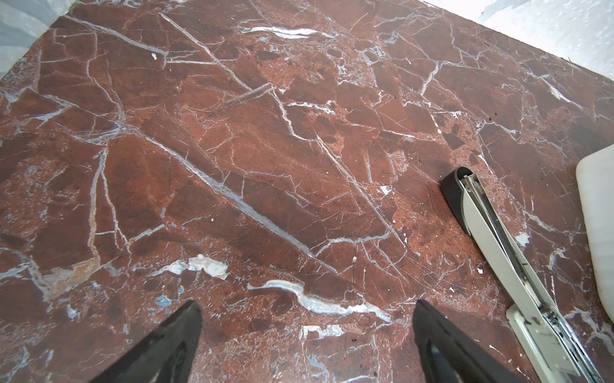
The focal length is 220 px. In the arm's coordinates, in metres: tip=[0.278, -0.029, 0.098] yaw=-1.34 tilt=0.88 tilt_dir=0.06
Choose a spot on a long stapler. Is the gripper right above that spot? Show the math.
Long stapler: at (551, 343)
Going straight down, the gripper lands at: (280, 301)
Offset right in the picture ≈ 0.237 m
Offset up in the picture ≈ -0.035 m
Picture right, in the arm's axes = (cos(yaw), sin(yaw)) = (cos(-1.34), sin(-1.34)) = (0.229, -0.973)
Picture up, in the arm's axes = (-sin(yaw), cos(yaw)) = (0.973, 0.229)
Move = offset right × picture right + offset up × picture up = 0.237 × (0.229, -0.973) + (-0.035) × (0.973, 0.229) = (0.020, -0.239) m
New position = tip + move = (0.278, -0.029) + (0.020, -0.239) = (0.298, -0.268) m
Length of the move = √(0.020² + (-0.239)²) = 0.240 m
Lined up (within 0.02 m)? 0.240 ≥ 0.02, so no
